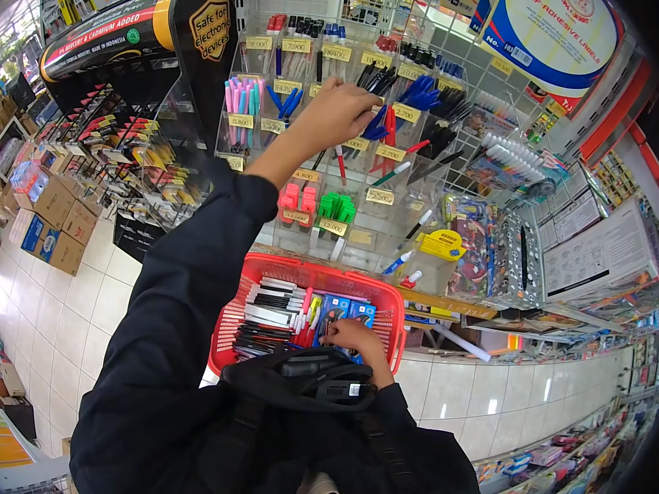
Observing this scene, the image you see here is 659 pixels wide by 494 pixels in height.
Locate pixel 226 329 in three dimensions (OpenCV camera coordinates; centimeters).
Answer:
(-25.5, 20.8, 57.7)

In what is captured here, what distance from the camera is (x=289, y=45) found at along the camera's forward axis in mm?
351

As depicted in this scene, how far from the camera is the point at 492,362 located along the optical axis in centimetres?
136.7

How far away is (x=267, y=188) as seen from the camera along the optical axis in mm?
293

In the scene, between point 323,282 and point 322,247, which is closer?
point 322,247

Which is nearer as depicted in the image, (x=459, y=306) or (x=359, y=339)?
(x=359, y=339)

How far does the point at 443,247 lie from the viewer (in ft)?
1.699

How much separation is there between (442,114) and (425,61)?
0.105m

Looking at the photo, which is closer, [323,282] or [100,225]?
[323,282]

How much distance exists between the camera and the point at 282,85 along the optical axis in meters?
0.385

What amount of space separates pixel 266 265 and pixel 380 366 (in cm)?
38.2

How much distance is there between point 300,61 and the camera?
391 millimetres

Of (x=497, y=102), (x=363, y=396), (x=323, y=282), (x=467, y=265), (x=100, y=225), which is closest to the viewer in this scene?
(x=363, y=396)

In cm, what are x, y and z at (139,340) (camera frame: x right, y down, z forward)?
(-17.2, 8.7, 17.3)

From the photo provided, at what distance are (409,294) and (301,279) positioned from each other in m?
0.282

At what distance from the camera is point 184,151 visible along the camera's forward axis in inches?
18.62

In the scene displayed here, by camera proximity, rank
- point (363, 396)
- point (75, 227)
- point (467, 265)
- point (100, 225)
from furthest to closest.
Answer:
point (100, 225) > point (75, 227) > point (467, 265) > point (363, 396)

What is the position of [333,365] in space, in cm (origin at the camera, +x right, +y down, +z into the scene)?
(1.0, 18.9, 37.6)

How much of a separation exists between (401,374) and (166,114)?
166.1 cm

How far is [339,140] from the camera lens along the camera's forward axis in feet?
1.072

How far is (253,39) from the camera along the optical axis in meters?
0.339

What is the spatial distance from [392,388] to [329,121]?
1.590ft

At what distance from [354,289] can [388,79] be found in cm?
50.1
